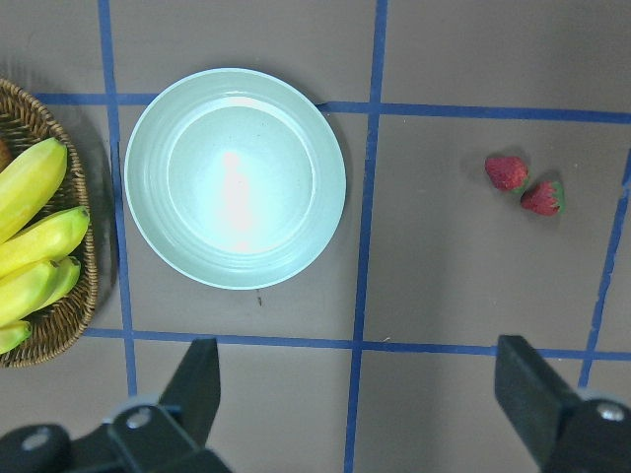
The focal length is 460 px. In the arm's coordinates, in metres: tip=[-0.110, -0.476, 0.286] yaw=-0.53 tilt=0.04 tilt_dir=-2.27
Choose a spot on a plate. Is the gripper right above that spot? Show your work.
Plate: at (235, 176)
Where the gripper would land: (344, 206)
Offset right in the image ~ -0.100 m
Offset up in the image ~ 0.027 m
Image right, in the arm's axes = (cos(yaw), sin(yaw)) = (cos(-0.53), sin(-0.53)) = (0.863, -0.506)
Image up, in the arm's axes = (-sin(yaw), cos(yaw)) = (0.506, 0.863)
Move = offset right * image right + offset up * image up = -0.100 * (0.863, -0.506) + 0.027 * (0.506, 0.863) = (-0.073, 0.074) m
Goal = tip + move = (-0.110, -0.476) + (-0.073, 0.074) = (-0.183, -0.402) m
Distance to move = sqrt((-0.073)**2 + 0.074**2) = 0.104 m
Lined up (within 0.02 m)? 0.104 >= 0.02, so no
